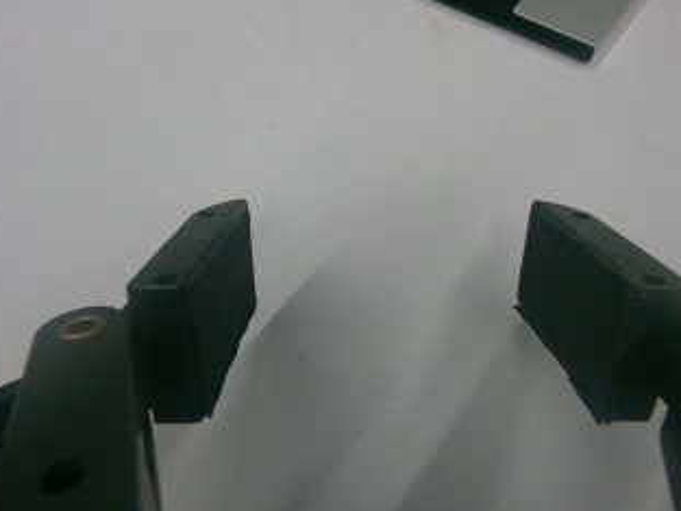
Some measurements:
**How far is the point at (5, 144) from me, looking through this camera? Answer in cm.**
About 14.5 cm

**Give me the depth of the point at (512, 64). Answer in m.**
About 0.145 m

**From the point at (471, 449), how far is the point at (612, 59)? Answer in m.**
About 0.126 m

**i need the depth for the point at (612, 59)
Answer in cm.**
About 14.3 cm

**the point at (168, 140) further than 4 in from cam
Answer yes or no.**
Yes

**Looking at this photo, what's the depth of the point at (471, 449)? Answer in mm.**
About 95 mm

